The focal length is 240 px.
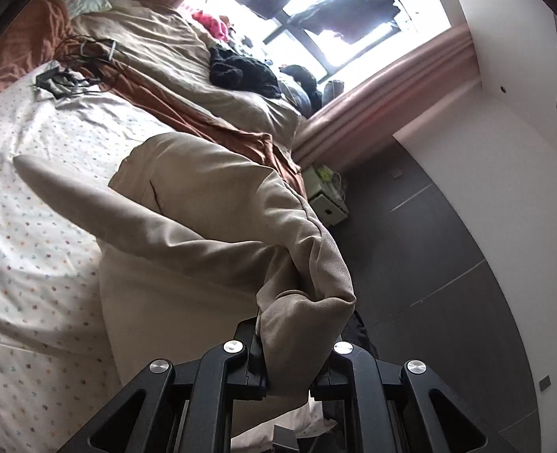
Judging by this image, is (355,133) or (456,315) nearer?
(456,315)

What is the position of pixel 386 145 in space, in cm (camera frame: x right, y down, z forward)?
(96.0, -74.0, 193.4)

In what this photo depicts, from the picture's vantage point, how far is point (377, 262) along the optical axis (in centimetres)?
165.5

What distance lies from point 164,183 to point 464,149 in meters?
2.13

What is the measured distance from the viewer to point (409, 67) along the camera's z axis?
129.6cm

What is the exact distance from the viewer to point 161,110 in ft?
2.21

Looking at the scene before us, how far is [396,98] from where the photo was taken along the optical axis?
1.50 m

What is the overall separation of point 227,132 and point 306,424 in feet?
3.23

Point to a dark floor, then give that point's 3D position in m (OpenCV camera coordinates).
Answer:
(422, 259), at (0.990, 0.219, 1.444)

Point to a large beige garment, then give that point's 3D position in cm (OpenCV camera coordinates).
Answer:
(214, 220), at (-4.2, -0.4, 15.4)

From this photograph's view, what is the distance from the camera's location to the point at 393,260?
1584 millimetres

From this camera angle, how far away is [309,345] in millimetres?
75

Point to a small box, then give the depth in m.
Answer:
(324, 200), 1.742 m

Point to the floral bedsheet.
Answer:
[17, 247]

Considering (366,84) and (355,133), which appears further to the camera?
(355,133)

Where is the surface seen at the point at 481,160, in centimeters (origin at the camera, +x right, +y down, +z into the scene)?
(157.1, -54.1, 134.1)

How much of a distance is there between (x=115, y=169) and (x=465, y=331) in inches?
72.00

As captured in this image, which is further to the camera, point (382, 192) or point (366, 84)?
point (382, 192)

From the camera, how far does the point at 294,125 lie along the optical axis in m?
1.33

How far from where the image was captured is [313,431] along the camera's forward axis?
412 millimetres

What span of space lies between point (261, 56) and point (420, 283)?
2.15 meters

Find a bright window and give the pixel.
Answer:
[324,15]
